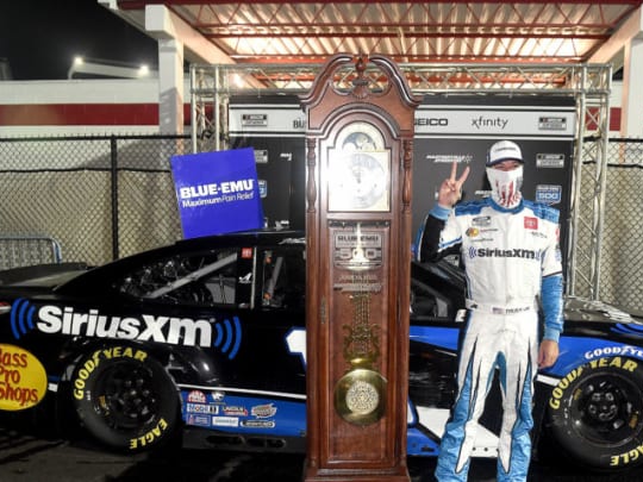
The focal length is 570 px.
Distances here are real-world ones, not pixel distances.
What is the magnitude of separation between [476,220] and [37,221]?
6.17m

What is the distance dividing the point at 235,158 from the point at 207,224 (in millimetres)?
561

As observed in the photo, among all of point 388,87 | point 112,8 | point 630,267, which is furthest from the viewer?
point 112,8

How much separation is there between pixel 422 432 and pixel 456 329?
59 cm

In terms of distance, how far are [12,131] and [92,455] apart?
1387 cm

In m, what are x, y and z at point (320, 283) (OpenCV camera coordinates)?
(0.00, 0.20, 2.70)

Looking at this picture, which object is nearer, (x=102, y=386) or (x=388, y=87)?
(x=388, y=87)

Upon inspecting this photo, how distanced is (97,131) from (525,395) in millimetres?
13907

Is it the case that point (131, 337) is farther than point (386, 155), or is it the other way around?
point (131, 337)

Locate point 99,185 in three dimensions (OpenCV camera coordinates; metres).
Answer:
(-2.67, -0.68, 7.08)

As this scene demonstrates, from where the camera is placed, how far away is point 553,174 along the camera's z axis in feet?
19.4

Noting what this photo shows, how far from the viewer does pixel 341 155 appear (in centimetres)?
264

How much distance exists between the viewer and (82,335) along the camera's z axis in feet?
11.3

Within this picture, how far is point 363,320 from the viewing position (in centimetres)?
273

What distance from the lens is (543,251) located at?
276 cm

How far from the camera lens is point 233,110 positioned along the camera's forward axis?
6450 mm

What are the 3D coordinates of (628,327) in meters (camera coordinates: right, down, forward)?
(1.76, 0.50, 3.15)

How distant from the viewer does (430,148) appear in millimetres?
6103

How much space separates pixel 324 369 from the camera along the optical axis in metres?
2.76

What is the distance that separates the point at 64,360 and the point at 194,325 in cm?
84

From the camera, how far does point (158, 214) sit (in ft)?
23.1

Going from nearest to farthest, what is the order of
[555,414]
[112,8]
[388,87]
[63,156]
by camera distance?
[388,87], [555,414], [112,8], [63,156]

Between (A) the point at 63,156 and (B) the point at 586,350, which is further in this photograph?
(A) the point at 63,156
